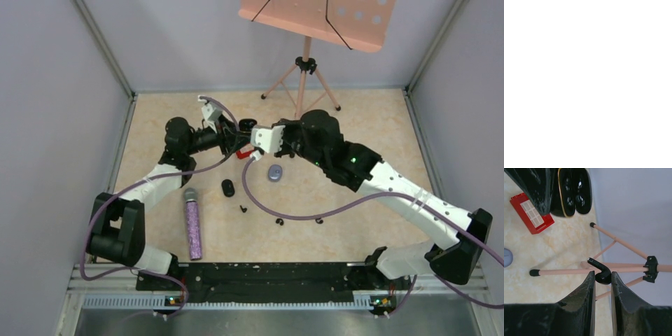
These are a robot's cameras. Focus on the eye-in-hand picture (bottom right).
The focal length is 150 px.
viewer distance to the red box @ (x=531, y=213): 43.7 cm.
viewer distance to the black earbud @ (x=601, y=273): 14.1 cm.
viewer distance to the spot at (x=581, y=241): 58.6 cm.
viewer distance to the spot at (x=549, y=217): 45.1 cm.
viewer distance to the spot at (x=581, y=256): 58.5 cm.
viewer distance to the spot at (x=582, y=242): 59.0 cm.
